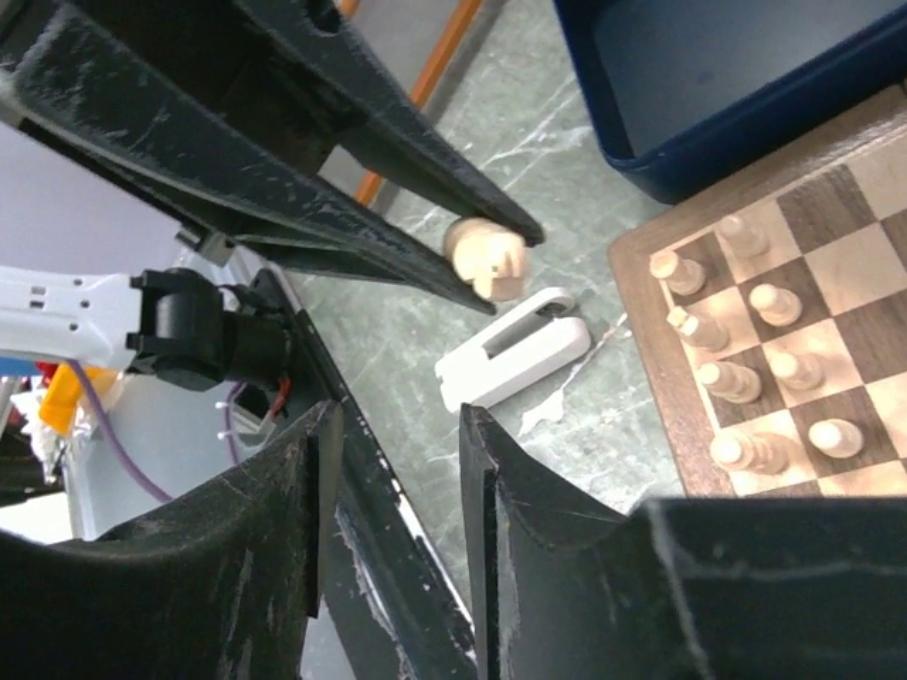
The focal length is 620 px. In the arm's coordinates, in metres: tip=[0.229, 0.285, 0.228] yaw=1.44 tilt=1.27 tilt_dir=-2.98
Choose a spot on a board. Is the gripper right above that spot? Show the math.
Board: pixel (879, 201)
Spot straight below the gripper: (701, 461)
Error right in the image ≈ 0.088 m
Error up in the image ≈ 0.100 m
Image right, in the arm's axes = (cos(yaw), sin(yaw)) = (cos(1.44), sin(1.44)) = (0.130, 0.991)
Image up, in the arm's axes = (-sin(yaw), cos(yaw)) = (-0.991, 0.130)
Move = error right × image right + error up × image up = 0.088 × (0.130, 0.991) + 0.100 × (-0.991, 0.130) = (-0.088, 0.100) m
Target = tip + move = (0.229, 0.285) + (-0.088, 0.100) = (0.141, 0.385) m
Length of the move = √((-0.088)² + 0.100²) = 0.133 m
Lined up (within 0.02 m)? 0.133 ≥ 0.02, so no
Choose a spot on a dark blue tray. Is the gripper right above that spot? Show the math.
Dark blue tray: pixel (712, 77)
Spot straight below the gripper: (701, 461)
Error right in the image ≈ 0.026 m
Error up in the image ≈ 0.207 m
Image right, in the arm's axes = (cos(yaw), sin(yaw)) = (cos(1.44), sin(1.44)) = (0.130, 0.991)
Image up, in the arm's axes = (-sin(yaw), cos(yaw)) = (-0.991, 0.130)
Move = error right × image right + error up × image up = 0.026 × (0.130, 0.991) + 0.207 × (-0.991, 0.130) = (-0.202, 0.053) m
Target = tip + move = (0.229, 0.285) + (-0.202, 0.053) = (0.027, 0.338) m
Length of the move = √((-0.202)² + 0.053²) = 0.209 m
Lined up (within 0.02 m)? 0.209 ≥ 0.02, so no
